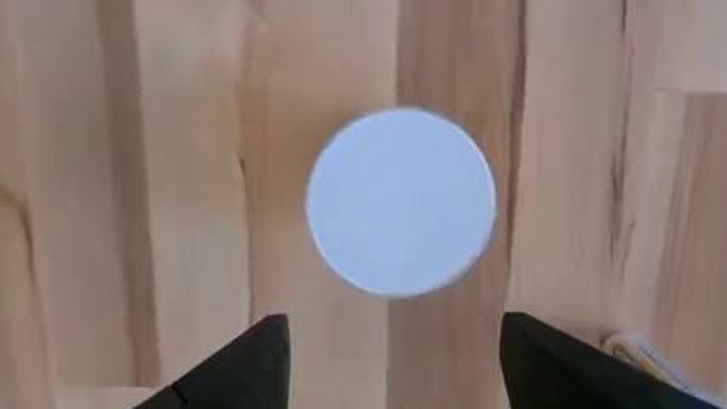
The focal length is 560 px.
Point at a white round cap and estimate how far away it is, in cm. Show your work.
Pixel: (402, 203)
Opposite edges: (312, 232), (490, 172)
Apparent size = √((490 − 312)² + (232 − 172)²) = 188 px
Actual size ≈ 4.4 cm
Distance from the camera = focal length × actual size / apparent size = 560 × 4.4 / 188 = 13.1 cm
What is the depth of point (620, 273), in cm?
20.4
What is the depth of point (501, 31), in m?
0.183
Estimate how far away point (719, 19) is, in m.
0.182
